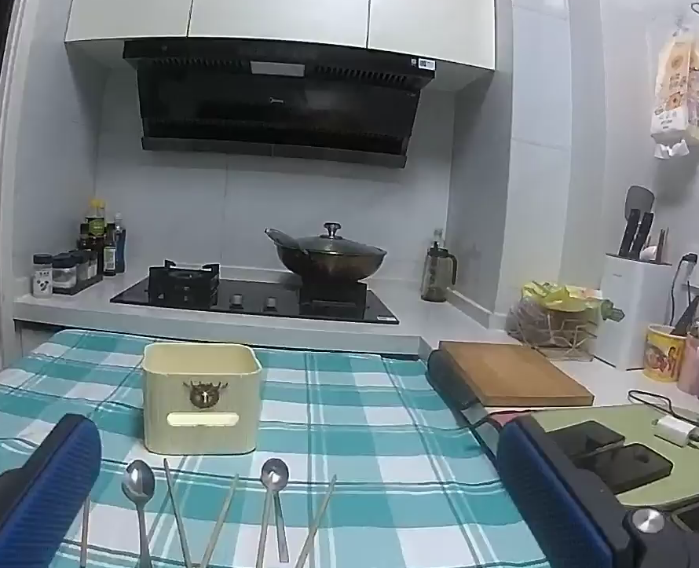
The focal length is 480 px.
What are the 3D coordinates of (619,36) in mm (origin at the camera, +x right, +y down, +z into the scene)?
(726, -632, 999)

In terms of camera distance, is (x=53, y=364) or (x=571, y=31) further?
(x=571, y=31)

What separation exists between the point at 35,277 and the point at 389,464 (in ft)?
3.237

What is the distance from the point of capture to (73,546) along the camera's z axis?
37.7 cm

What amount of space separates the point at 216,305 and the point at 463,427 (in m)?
0.724

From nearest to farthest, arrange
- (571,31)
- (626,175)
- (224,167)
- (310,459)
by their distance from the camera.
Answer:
1. (310,459)
2. (626,175)
3. (571,31)
4. (224,167)

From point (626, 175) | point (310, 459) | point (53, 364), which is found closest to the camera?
point (310, 459)

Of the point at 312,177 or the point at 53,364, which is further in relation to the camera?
the point at 312,177

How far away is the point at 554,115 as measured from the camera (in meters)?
1.184

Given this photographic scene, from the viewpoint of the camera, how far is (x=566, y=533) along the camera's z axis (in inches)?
3.15

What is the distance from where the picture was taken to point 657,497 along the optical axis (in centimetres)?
43.5

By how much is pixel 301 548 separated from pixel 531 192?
1.063 meters

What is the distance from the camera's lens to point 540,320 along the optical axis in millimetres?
1097

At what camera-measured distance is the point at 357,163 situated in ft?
5.346

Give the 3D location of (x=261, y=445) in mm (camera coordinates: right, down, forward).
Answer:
(-124, 236, 667)

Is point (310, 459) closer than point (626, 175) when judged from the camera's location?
Yes

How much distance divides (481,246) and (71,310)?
1123 mm

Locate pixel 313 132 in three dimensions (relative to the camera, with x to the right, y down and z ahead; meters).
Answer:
(-0.107, -0.479, 1.472)

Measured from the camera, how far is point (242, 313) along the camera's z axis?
3.904 feet

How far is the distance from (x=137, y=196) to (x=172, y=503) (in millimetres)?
1315

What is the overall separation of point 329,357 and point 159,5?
1.059 meters

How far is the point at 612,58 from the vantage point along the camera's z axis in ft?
3.310

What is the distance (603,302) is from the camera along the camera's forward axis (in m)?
1.026
